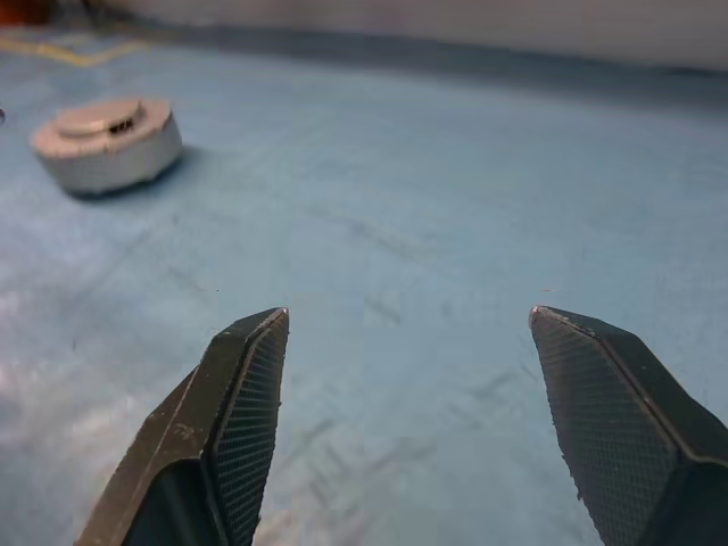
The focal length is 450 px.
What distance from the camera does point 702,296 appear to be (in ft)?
0.694

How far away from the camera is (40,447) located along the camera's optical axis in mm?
187

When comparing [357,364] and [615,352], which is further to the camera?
[357,364]

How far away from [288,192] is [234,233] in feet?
0.174

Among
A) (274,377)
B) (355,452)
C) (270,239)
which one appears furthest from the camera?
(270,239)

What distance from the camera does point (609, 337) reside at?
0.078 metres

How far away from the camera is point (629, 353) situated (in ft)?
0.244

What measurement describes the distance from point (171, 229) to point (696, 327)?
29.9 cm

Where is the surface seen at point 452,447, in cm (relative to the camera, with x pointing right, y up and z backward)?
(3.5, -6.5, -16.7)

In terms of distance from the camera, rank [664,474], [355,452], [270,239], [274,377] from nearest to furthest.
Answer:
[664,474]
[274,377]
[355,452]
[270,239]

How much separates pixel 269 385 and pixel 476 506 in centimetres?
10.3

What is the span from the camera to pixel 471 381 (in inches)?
7.35

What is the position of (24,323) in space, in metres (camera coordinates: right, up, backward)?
(-0.183, -0.027, -0.243)

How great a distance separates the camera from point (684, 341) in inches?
7.59

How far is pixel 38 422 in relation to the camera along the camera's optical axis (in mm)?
196

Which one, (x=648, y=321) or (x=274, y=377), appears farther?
(x=648, y=321)

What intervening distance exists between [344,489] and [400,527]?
0.024 meters

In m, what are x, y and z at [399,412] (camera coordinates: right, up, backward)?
(0.016, -0.056, -0.180)

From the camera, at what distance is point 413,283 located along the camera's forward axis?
0.234 m

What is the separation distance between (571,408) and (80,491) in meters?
0.181

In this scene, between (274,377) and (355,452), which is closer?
(274,377)

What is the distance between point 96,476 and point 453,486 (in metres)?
0.138

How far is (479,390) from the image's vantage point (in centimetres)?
18.3
